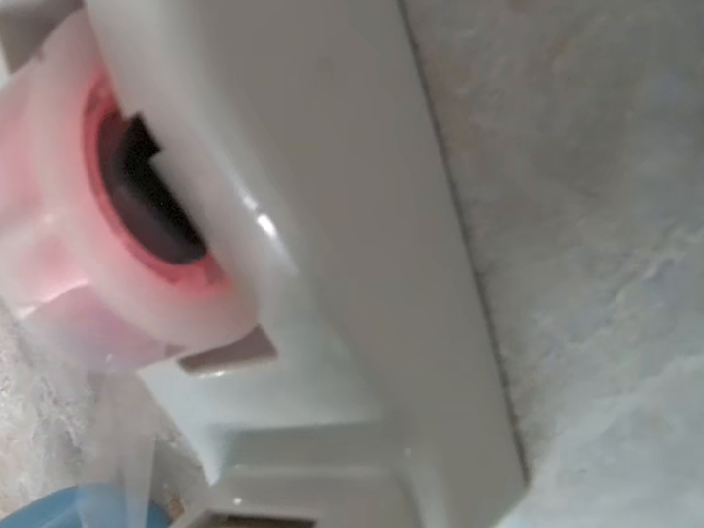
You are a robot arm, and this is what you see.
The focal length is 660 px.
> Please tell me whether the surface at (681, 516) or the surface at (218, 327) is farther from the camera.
the surface at (681, 516)
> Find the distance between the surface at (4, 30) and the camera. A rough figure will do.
roughly 10 centimetres
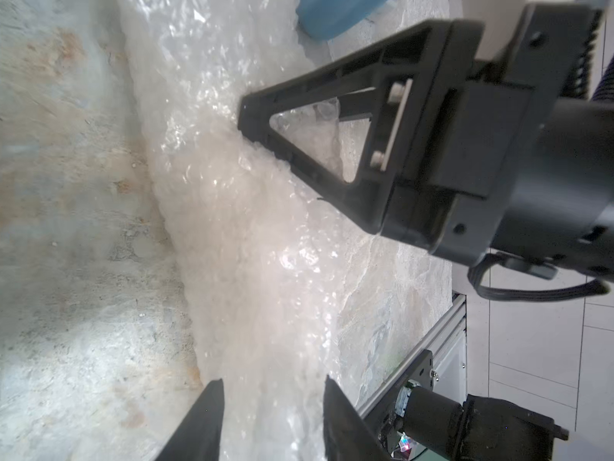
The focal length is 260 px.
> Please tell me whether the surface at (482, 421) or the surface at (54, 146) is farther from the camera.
the surface at (482, 421)
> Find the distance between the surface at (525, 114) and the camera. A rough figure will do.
roughly 10 centimetres
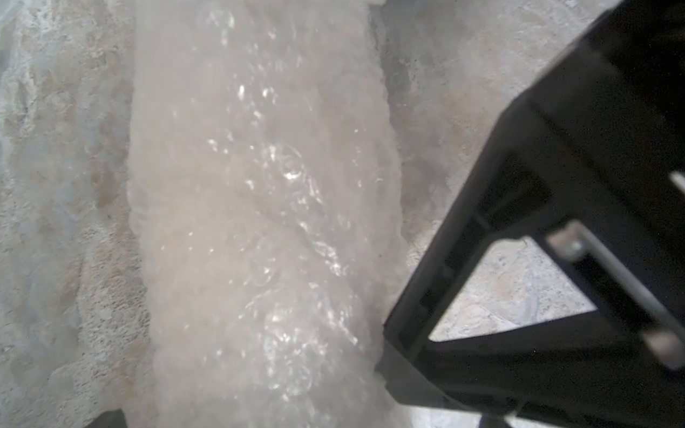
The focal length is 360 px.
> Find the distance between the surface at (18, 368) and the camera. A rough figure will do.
roughly 13 centimetres
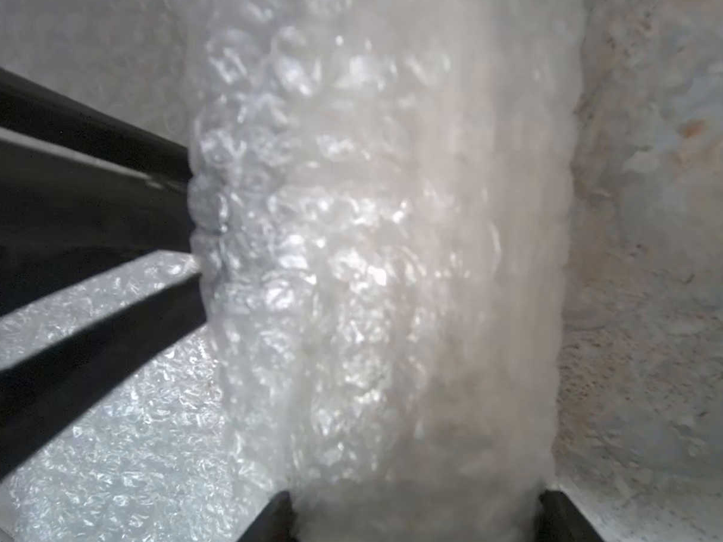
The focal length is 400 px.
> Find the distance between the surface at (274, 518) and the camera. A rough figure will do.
roughly 8 centimetres
